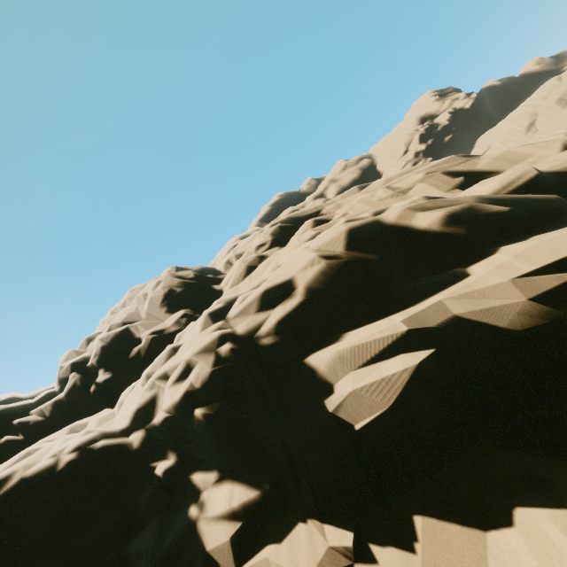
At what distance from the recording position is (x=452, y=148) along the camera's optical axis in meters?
60.6

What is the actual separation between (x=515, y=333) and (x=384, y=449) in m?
2.74

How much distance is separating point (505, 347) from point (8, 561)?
10.7 m

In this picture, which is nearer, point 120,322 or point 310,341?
point 310,341

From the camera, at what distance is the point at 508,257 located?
4953 millimetres

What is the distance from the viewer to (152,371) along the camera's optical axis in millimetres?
8703

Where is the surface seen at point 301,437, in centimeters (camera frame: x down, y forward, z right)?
(310, 572, 37)

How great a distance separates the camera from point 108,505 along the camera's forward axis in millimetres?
6914

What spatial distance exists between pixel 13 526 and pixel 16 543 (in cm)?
34

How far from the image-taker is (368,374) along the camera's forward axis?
192 inches

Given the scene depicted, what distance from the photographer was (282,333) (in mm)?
6691

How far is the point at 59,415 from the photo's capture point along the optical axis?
12727 millimetres

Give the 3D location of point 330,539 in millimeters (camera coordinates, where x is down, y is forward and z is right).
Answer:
(4071, 4500, 738)

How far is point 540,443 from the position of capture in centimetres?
416

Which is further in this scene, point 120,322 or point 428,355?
point 120,322

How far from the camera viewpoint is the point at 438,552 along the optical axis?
3.75 metres

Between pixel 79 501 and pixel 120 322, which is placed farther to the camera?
pixel 120 322

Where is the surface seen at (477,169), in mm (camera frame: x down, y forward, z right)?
(-4254, 10594, 7234)

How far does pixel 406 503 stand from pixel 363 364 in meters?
2.10

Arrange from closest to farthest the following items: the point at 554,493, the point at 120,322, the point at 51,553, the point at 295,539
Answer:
the point at 554,493
the point at 295,539
the point at 51,553
the point at 120,322

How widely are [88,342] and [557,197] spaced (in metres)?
20.7

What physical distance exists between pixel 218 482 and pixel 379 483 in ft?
11.3

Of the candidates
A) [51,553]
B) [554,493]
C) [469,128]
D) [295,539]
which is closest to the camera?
[554,493]
